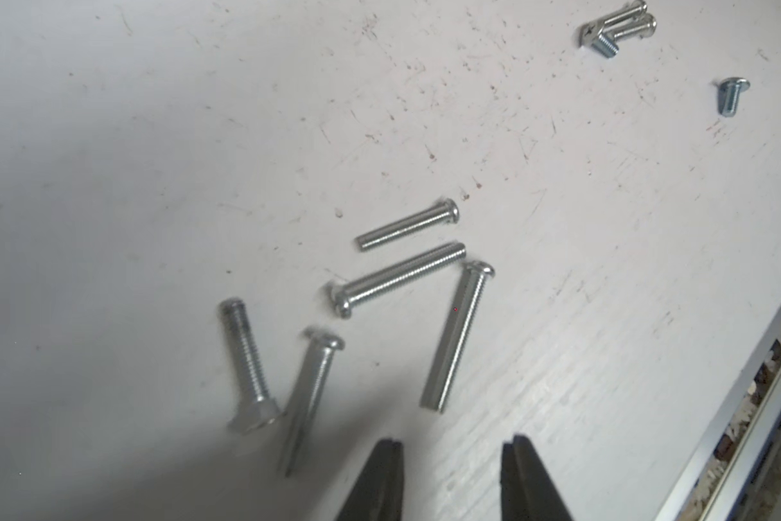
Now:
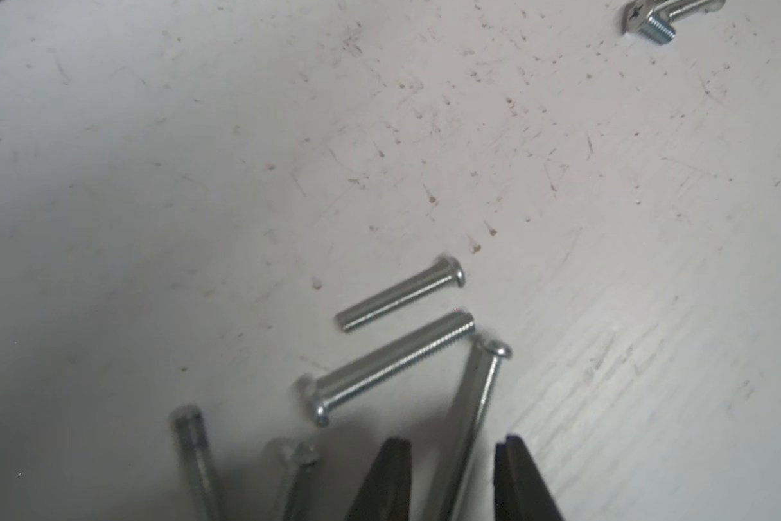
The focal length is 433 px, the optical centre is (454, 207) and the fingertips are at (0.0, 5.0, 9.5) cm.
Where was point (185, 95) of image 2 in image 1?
[231, 55]
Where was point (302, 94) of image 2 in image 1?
[328, 65]
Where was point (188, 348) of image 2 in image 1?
[232, 255]
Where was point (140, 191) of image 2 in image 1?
[193, 128]
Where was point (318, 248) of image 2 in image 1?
[340, 185]
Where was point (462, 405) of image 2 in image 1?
[454, 312]
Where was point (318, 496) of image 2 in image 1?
[337, 372]
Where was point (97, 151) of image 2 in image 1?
[156, 92]
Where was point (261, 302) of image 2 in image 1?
[293, 224]
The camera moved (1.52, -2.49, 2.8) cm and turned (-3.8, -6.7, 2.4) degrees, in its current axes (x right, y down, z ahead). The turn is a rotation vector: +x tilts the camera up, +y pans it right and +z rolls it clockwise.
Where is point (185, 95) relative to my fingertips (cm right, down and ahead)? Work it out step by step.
In image 1: (231, 55)
Lens distortion: small
Corrected for the turn = (231, 55) rotated by (3.8, 6.7, -2.4) degrees = (281, 39)
Disparity in x = 281 - 185 = 96 px
Pixels from centre = 281 - 454 = -173 px
Depth = (focal length * move right - pixels from centre * move ahead) / disparity = (433 * 1.52 - (-173) * 2.8) / 96 = (658.16 - (-484.4)) / 96 = 1142.56 / 96 = 11.9 cm
Right of the camera ~ -7.4 cm
Down from the camera ~ -2.9 cm
From the fingertips = (right, down, depth) - fingertips = (-7.4, -2.9, 11.9) - (0.0, 5.0, 9.5) = (-7.4, -7.9, 2.4) cm
Between the fingers? no
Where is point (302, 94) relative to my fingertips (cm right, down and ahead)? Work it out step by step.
In image 1: (328, 65)
Lens distortion: small
Corrected for the turn = (328, 65) rotated by (3.8, 6.7, -2.4) degrees = (373, 41)
Disparity in x = 373 - 302 = 71 px
Pixels from centre = 373 - 454 = -81 px
Depth = (focal length * move right - pixels from centre * move ahead) / disparity = (433 * 1.52 - (-81) * 2.8) / 71 = (658.16 - (-226.8)) / 71 = 884.96 / 71 = 12.5 cm
Right of the camera ~ -4.4 cm
Down from the camera ~ -3.1 cm
From the fingertips = (right, down, depth) - fingertips = (-4.4, -3.1, 12.5) - (0.0, 5.0, 9.5) = (-4.4, -8.1, 3.0) cm
Between the fingers? no
